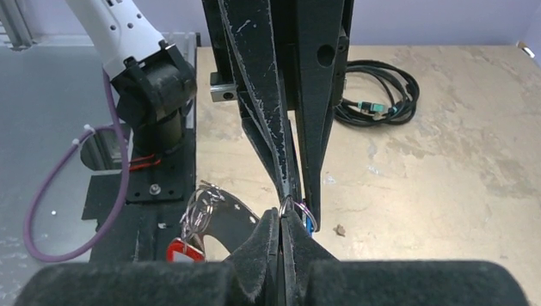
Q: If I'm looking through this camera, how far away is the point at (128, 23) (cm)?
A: 40.9 cm or so.
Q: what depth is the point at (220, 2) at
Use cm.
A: About 14.5 cm from the camera.
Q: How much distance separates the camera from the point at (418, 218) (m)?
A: The camera is 0.482 m from the point at (418, 218).
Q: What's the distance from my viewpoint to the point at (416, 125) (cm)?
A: Around 60.3 cm.
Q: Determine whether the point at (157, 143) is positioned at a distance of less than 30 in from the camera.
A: Yes.
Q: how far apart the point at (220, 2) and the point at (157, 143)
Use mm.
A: About 372 mm, straight-line.
